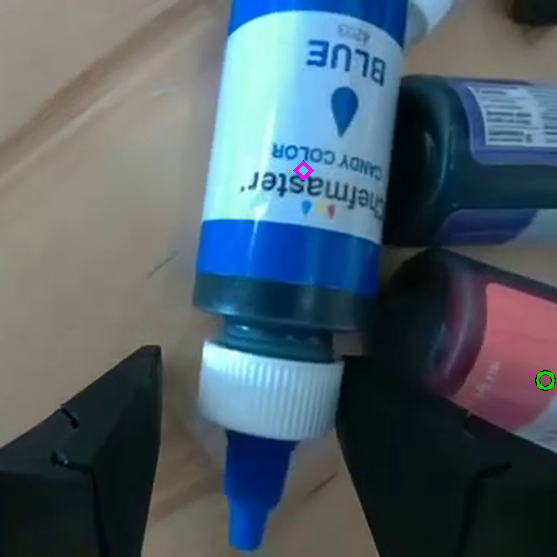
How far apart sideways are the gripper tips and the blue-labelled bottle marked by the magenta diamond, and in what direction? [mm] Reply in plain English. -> Best guess: 6 mm to the right.
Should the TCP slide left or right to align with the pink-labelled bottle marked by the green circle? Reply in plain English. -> From what I can see, right.
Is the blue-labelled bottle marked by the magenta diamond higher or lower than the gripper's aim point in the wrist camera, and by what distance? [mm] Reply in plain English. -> It's 44 mm up.
